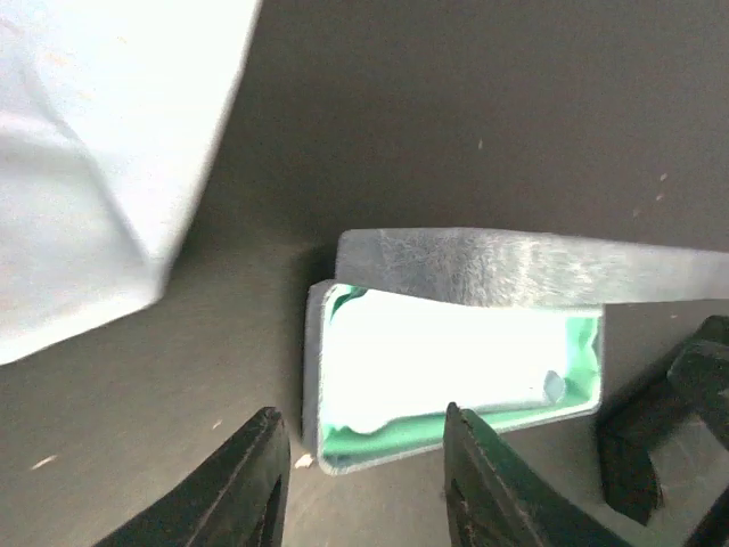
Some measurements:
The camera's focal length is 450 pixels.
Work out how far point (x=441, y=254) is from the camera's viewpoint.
roughly 10.7 centimeters

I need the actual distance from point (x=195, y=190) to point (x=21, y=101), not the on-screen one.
roughly 4.6 centimeters

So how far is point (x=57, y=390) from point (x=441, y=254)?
roughly 11.1 centimeters

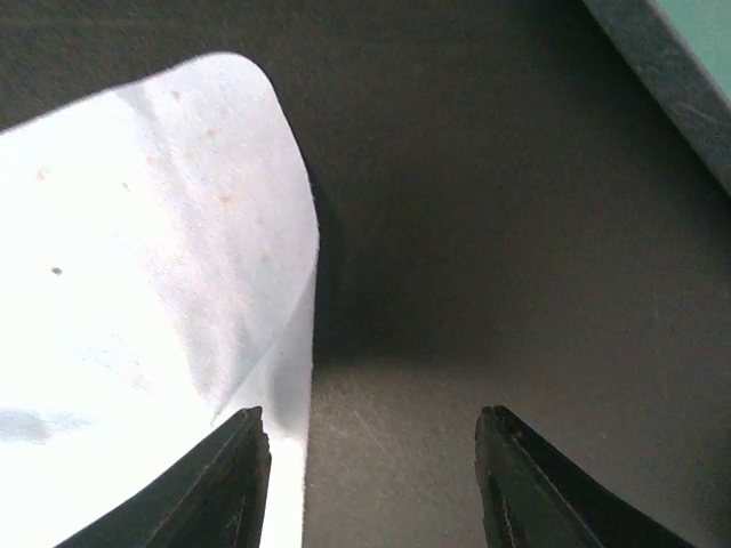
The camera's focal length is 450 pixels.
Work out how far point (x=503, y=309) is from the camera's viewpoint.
roughly 11.9 centimeters

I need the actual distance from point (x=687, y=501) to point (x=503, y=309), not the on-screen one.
roughly 9.7 centimeters

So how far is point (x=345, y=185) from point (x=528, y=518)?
roughly 7.6 centimeters

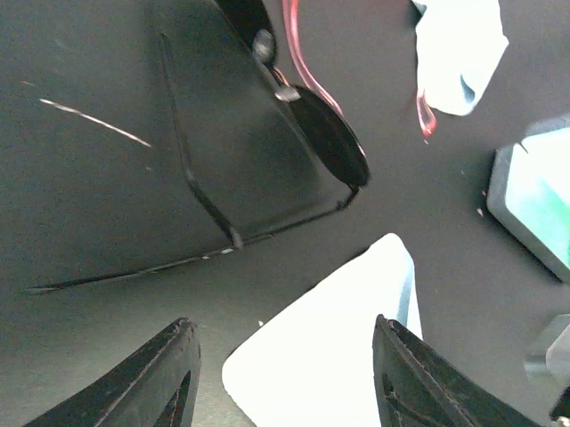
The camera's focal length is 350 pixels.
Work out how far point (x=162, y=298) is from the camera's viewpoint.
roughly 14.8 centimeters

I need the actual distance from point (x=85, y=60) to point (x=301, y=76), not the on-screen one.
roughly 11.0 centimeters

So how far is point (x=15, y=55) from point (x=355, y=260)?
roughly 18.4 centimeters

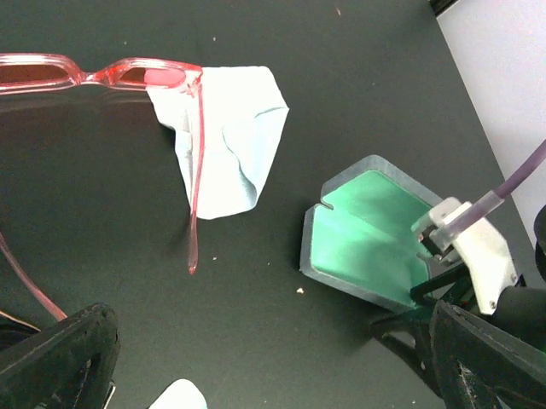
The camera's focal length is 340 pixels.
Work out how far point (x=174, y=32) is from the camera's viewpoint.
roughly 29.3 centimeters

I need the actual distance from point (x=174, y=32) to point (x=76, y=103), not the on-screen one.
roughly 11.5 centimeters

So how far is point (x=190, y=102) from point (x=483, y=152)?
roughly 52.0 centimeters

